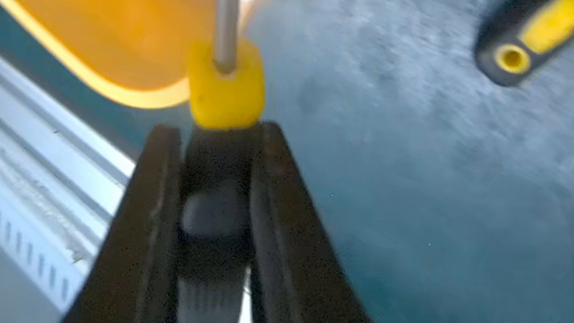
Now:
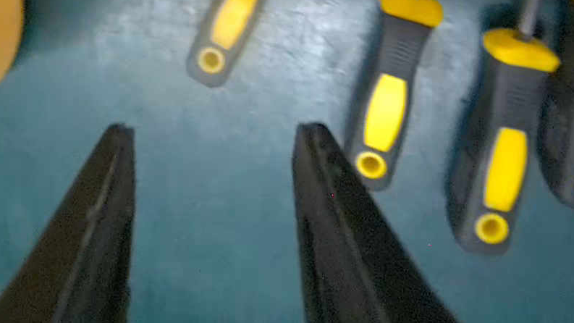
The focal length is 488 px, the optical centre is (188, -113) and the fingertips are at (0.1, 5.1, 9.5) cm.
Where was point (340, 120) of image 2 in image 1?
out of view
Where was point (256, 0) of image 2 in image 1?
out of view
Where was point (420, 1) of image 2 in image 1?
out of view
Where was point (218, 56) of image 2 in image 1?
[522, 58]
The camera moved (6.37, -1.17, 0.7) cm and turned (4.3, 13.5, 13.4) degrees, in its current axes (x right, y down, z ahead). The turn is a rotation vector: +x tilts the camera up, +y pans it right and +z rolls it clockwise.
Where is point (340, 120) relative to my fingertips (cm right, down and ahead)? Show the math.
Same point in image 1: out of view, so can't triangulate
Depth by eye ≈ 16.2 cm
Right of the camera ≈ 5.0 cm
Down from the camera ≈ 7.2 cm
Offset = (right, down, depth) − fingertips = (5.0, 7.2, 16.2) − (0.1, 5.1, 9.5) = (4.9, 2.1, 6.7) cm
Between the fingers? no
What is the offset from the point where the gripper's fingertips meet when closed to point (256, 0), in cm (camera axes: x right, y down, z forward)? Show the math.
Same point in image 1: out of view, so can't triangulate
Depth by eye ≈ 15.9 cm
Right of the camera ≈ 2.2 cm
Down from the camera ≈ 3.4 cm
Offset = (right, down, depth) − fingertips = (2.2, 3.4, 15.9) − (0.1, 5.1, 9.5) = (2.1, -1.7, 6.4) cm
Between the fingers? no
